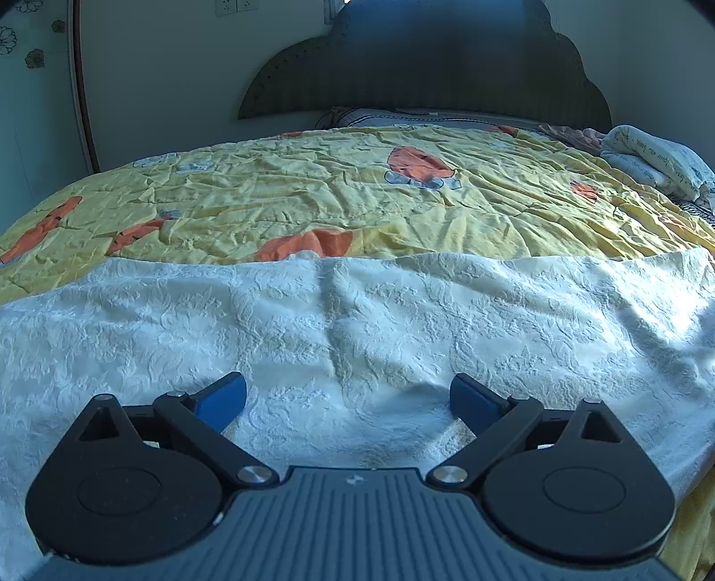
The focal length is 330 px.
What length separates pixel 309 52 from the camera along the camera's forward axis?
1.034 metres

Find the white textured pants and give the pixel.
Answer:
[358, 322]

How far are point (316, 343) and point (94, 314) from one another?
0.487ft

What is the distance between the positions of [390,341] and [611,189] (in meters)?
0.506

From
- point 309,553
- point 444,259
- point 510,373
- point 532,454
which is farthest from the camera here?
point 444,259

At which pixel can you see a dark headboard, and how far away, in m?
(425, 76), 1.159 m

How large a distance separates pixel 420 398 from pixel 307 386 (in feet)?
0.160

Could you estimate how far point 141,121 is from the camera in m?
1.061

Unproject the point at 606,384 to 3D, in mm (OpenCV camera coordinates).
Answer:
(131, 43, 131)

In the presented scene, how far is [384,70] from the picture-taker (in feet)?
3.686

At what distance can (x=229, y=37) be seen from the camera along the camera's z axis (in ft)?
3.093

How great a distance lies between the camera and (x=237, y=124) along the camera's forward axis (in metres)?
1.175

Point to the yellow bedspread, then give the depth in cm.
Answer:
(358,192), 33.3 cm

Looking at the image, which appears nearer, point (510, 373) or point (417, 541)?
point (417, 541)

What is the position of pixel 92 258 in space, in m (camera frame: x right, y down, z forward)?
(-0.254, -0.041, 0.250)

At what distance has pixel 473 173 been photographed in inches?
16.11

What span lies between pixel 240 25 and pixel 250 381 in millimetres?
1421

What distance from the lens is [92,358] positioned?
14.3 centimetres

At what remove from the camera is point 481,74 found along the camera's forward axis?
1.172m

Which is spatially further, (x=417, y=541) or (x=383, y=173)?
(x=383, y=173)
